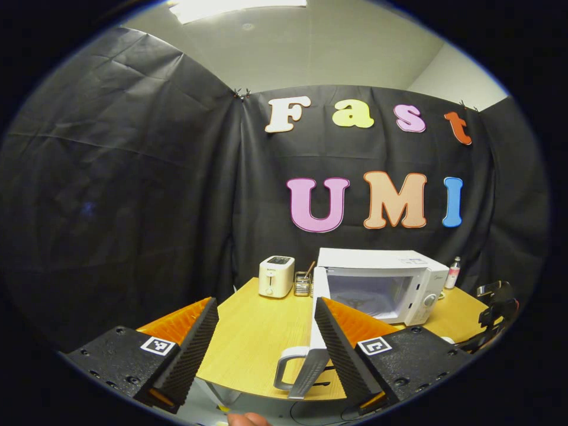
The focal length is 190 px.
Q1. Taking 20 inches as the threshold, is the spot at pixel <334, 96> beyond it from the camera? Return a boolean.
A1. true

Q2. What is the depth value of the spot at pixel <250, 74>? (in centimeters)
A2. 109.9

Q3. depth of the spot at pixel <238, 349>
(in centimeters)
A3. 35.4

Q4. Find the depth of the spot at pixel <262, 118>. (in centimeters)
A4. 105.5

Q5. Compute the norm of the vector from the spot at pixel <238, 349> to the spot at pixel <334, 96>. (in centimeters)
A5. 144.2

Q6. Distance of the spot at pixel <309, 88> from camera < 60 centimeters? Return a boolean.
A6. false

